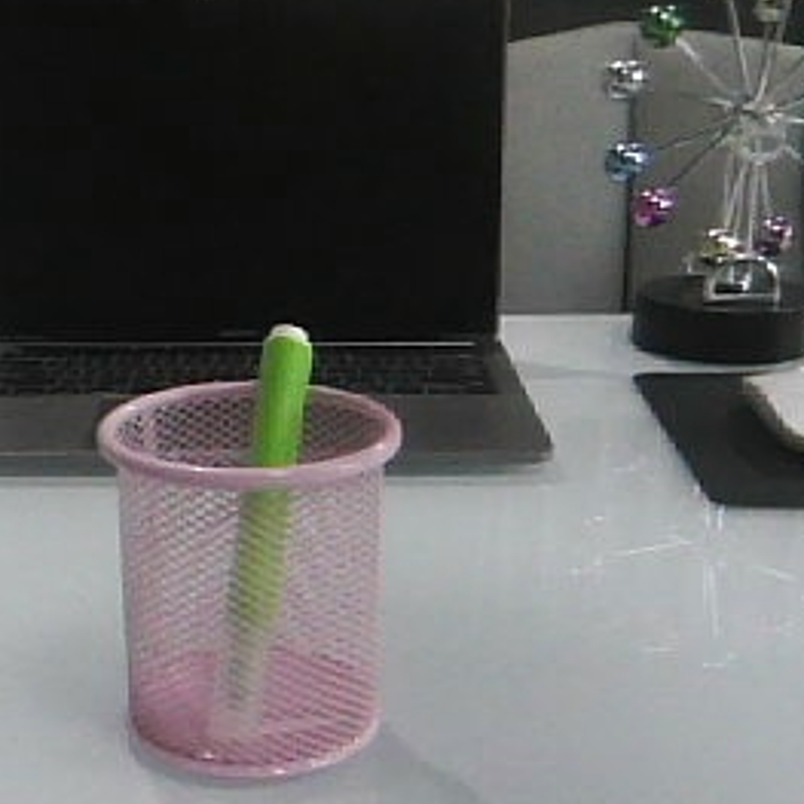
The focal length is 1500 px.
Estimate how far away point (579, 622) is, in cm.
54.7
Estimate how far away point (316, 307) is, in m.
0.881
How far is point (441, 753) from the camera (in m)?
0.465
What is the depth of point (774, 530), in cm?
62.8
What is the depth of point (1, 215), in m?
0.874
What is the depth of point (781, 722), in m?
0.475
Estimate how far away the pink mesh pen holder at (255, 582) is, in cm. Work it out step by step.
Edge pixels: (255, 383), (255, 781)
Real size ≈ 12.4 cm
Apparent size = 781 - 383 = 398 px
Depth = focal length × real size / apparent size = 1500 × 12.4 / 398 = 46.7 cm
